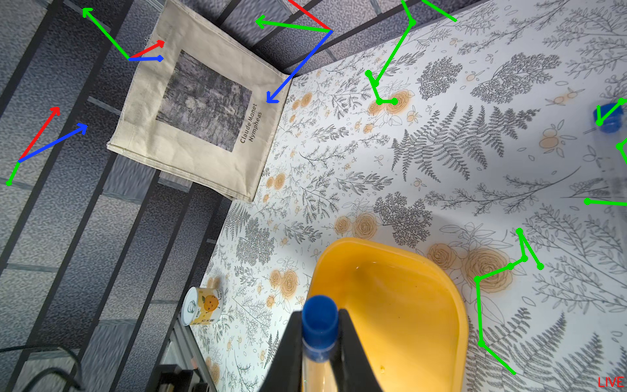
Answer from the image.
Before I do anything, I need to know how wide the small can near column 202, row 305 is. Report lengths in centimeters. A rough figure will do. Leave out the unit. 9
